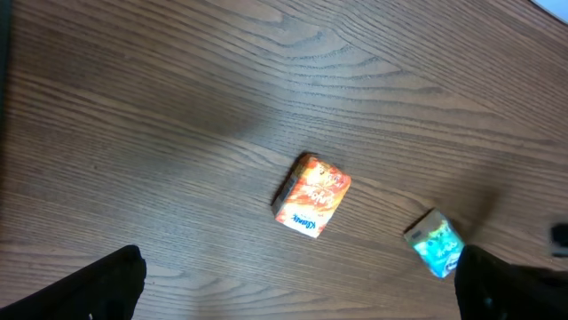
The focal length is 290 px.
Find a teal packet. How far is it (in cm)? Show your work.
Position in the image: (432, 238)
Edges: (421, 257), (454, 230)
Size in the image = √((454 − 421)² + (257 − 230)²) = 43 px
Actual size ≈ 4.9 cm
Distance from the camera = focal length × actual size ÷ size in the image = 290 × 4.9 ÷ 43 = 33.0 cm
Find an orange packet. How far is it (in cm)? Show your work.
Position in the image: (308, 200)
Edges: (291, 228), (330, 164)
Size in the image = √((330 − 291)² + (228 − 164)²) = 75 px
Actual size ≈ 7.6 cm
Distance from the camera = focal length × actual size ÷ size in the image = 290 × 7.6 ÷ 75 = 29.4 cm
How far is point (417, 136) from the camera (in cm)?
31.7
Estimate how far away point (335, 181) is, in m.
0.286
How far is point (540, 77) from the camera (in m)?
0.321
